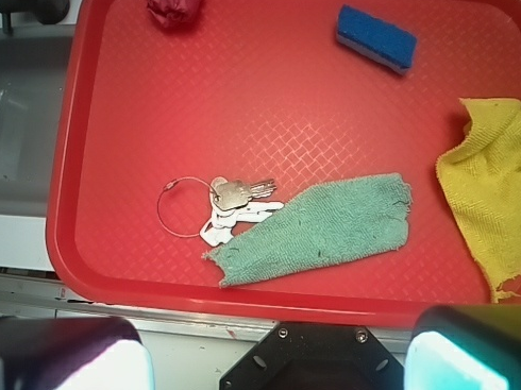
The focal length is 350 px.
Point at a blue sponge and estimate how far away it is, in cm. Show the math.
Position in the image: (377, 39)
Edge pixels: (337, 20), (412, 57)
Size in pixels = √((412 - 337)² + (57 - 20)²) = 84 px
Physical size ≈ 7.0 cm
Distance from the camera = focal length · physical size / size in pixels = 350 · 7.0 / 84 = 29.2 cm
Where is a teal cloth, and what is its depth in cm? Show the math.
Position in the image: (321, 229)
Edge pixels: (212, 249), (410, 206)
Size in pixels = √((410 - 212)² + (249 - 206)²) = 203 px
Physical size ≈ 16.0 cm
Distance from the camera = focal length · physical size / size in pixels = 350 · 16.0 / 203 = 27.6 cm
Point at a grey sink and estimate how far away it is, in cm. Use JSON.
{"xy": [2, 134], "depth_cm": 30.8}
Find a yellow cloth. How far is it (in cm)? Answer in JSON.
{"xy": [513, 185], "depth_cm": 26.4}
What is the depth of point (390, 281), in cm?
28.0
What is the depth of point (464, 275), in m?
0.279
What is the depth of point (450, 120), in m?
0.293
